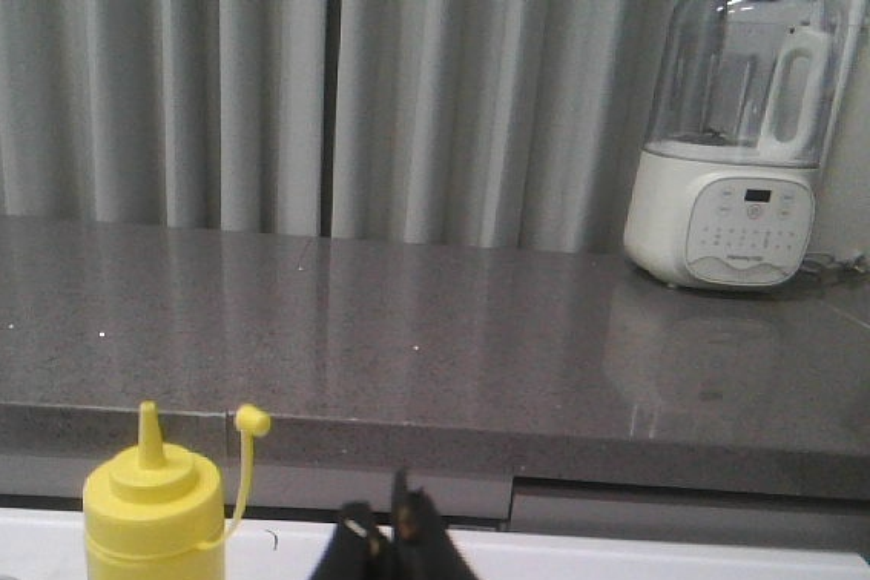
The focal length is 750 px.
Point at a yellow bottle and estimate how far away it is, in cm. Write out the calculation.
Position in the image: (152, 502)
Endpoints: (86, 553), (223, 579)
Span in the image = sqrt((223 - 86)^2 + (579 - 553)^2) = 139 px
Real span ≈ 6.2 cm
Distance from the camera = focal length * real span / span in the image = 750 * 6.2 / 139 = 33.5 cm
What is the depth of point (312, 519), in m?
0.616
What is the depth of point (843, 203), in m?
1.112
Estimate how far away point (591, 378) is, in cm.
68.4
